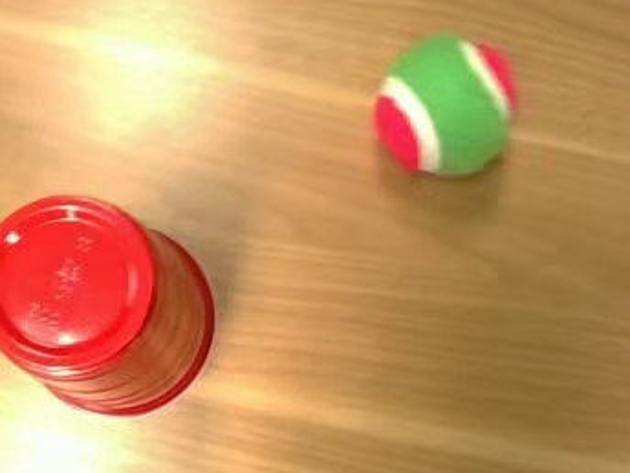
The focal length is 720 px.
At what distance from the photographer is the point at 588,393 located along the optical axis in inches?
14.26

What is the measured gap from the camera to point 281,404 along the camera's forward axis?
1.131 ft

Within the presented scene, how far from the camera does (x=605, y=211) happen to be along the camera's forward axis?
38.6 centimetres

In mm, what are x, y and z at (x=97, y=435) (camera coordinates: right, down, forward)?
(-104, 95, 332)

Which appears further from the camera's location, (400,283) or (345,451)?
(400,283)

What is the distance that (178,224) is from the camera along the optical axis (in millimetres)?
360

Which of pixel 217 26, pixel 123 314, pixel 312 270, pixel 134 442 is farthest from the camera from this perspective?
pixel 217 26

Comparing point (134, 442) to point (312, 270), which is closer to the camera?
point (134, 442)

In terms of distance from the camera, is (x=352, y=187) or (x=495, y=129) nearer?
(x=495, y=129)

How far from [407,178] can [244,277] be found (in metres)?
0.10

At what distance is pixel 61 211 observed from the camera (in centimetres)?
24.3

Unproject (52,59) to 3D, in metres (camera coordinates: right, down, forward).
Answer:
(-0.138, -0.093, 0.373)

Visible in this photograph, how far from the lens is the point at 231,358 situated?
0.35m

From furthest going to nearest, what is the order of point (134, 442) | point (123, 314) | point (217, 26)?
point (217, 26)
point (134, 442)
point (123, 314)

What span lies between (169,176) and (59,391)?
0.419 ft

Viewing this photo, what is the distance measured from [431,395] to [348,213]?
0.10 meters

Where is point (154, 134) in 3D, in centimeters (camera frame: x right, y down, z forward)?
(-8.3, -5.2, 37.0)

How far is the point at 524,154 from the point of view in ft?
1.27

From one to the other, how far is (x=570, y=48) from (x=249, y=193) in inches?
7.62

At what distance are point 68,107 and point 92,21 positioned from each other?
1.95 inches

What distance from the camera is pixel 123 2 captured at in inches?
15.13

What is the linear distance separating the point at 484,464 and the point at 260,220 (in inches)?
6.42

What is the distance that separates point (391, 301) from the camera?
0.36 metres
